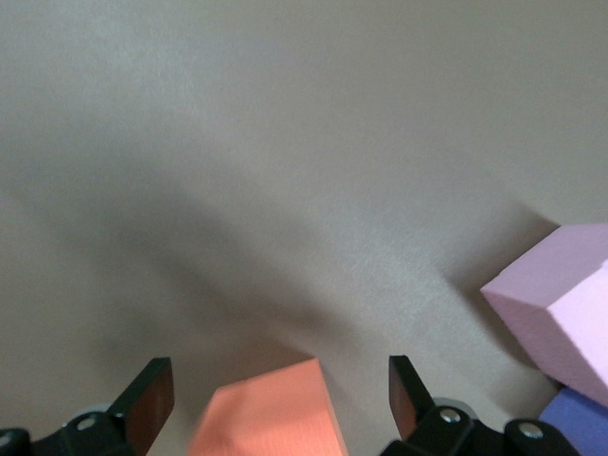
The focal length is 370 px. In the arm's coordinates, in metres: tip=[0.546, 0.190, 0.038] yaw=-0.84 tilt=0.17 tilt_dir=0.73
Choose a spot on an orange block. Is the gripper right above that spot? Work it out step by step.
Orange block: at (277, 412)
Spot straight below the gripper: (286, 341)
Error right in the image: about -0.001 m
Error up in the image: about -0.014 m
Image right, in the arm's axes = (cos(yaw), sin(yaw)) = (cos(-0.84), sin(-0.84)) = (0.667, -0.745)
Image up, in the arm's axes = (-sin(yaw), cos(yaw)) = (0.745, 0.667)
Move = error right * image right + error up * image up = -0.001 * (0.667, -0.745) + (-0.014) * (0.745, 0.667) = (-0.011, -0.009) m
New position = tip + move = (0.546, 0.190) + (-0.011, -0.009) = (0.535, 0.181) m
Distance to move = sqrt((-0.011)^2 + (-0.009)^2) = 0.014 m
Lined up (within 0.02 m)? 0.014 < 0.02, so yes
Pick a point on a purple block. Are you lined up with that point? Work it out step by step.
Purple block: at (579, 417)
Spot straight below the gripper: (286, 341)
Error right in the image: about 0.149 m
Error up in the image: about -0.037 m
Image right, in the arm's axes = (cos(yaw), sin(yaw)) = (cos(-0.84), sin(-0.84)) = (0.667, -0.745)
Image up, in the arm's axes = (-sin(yaw), cos(yaw)) = (0.745, 0.667)
Move = error right * image right + error up * image up = 0.149 * (0.667, -0.745) + (-0.037) * (0.745, 0.667) = (0.072, -0.136) m
New position = tip + move = (0.546, 0.190) + (0.072, -0.136) = (0.618, 0.054) m
Distance to move = sqrt(0.072^2 + (-0.136)^2) = 0.154 m
Lined up (within 0.02 m)? 0.154 >= 0.02, so no
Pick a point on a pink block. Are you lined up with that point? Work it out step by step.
Pink block: at (549, 296)
Spot straight below the gripper: (286, 341)
Error right in the image: about 0.117 m
Error up in the image: about 0.028 m
Image right, in the arm's axes = (cos(yaw), sin(yaw)) = (cos(-0.84), sin(-0.84)) = (0.667, -0.745)
Image up, in the arm's axes = (-sin(yaw), cos(yaw)) = (0.745, 0.667)
Move = error right * image right + error up * image up = 0.117 * (0.667, -0.745) + 0.028 * (0.745, 0.667) = (0.099, -0.068) m
New position = tip + move = (0.546, 0.190) + (0.099, -0.068) = (0.645, 0.122) m
Distance to move = sqrt(0.099^2 + (-0.068)^2) = 0.120 m
Lined up (within 0.02 m)? 0.120 >= 0.02, so no
